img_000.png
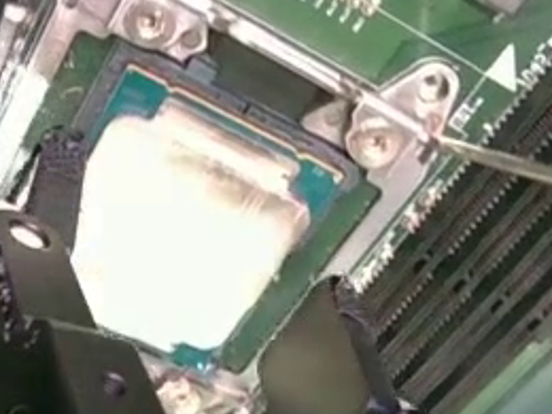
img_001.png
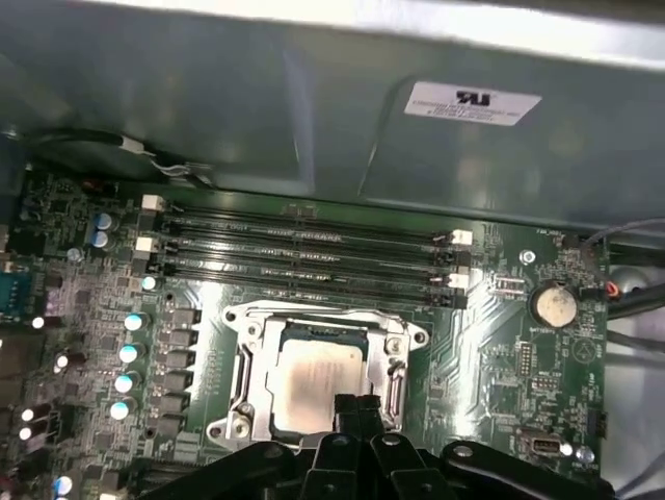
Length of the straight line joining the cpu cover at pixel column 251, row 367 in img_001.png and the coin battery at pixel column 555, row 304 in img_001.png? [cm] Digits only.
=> 15.2
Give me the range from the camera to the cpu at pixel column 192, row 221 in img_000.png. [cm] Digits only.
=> 15.9
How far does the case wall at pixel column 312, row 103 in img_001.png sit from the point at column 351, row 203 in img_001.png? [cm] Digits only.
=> 10.0
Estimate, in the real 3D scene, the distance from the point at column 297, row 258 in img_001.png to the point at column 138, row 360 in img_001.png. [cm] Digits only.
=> 9.2
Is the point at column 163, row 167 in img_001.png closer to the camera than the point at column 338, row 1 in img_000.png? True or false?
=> False
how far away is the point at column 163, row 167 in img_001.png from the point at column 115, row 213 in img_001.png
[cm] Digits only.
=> 4.4
